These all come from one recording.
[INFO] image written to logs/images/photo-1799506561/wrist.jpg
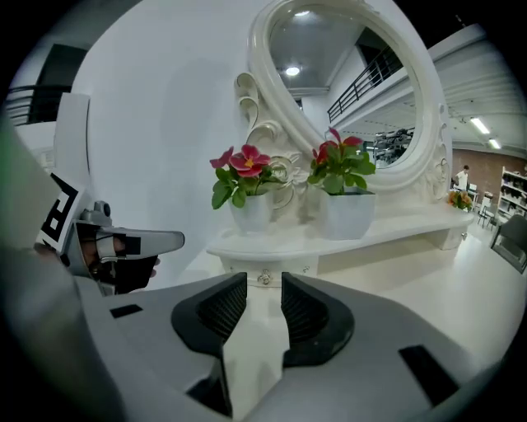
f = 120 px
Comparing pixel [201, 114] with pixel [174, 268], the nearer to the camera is pixel [201, 114].
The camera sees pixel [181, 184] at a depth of 325 mm.
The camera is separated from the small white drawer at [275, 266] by 181 mm.
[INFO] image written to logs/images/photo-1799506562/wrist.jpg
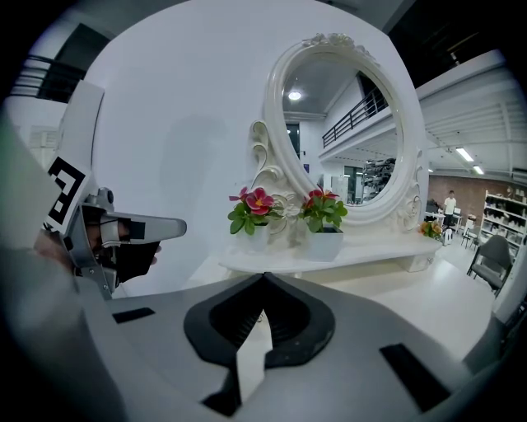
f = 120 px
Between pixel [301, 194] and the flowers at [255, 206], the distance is 139 mm.
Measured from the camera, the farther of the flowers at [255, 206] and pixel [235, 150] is pixel [235, 150].
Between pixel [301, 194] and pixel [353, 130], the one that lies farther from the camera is pixel [353, 130].
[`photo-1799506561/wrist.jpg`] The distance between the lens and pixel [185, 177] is 319 mm.
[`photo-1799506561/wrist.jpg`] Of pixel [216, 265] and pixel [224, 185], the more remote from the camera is pixel [216, 265].
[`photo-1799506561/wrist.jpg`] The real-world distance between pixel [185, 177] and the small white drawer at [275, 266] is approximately 337 mm.
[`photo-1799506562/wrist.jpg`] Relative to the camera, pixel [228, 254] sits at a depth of 268 mm.
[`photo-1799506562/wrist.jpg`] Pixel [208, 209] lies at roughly 390 mm from the camera.
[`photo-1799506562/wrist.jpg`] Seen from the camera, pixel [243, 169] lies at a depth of 355 mm.
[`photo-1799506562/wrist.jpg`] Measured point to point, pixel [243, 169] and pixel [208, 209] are 173 mm apart.
